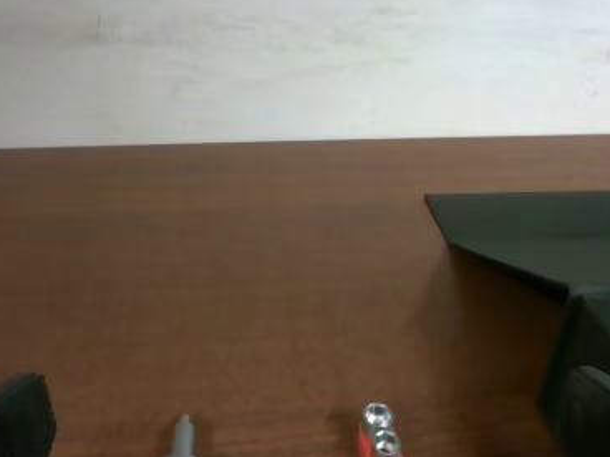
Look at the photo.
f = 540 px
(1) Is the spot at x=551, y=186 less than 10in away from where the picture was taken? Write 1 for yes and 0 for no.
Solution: 0
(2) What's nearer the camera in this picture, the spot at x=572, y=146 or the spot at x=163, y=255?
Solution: the spot at x=163, y=255
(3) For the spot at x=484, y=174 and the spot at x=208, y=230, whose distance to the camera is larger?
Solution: the spot at x=484, y=174
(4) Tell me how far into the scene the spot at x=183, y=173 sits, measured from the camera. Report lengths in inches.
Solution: 22.8in
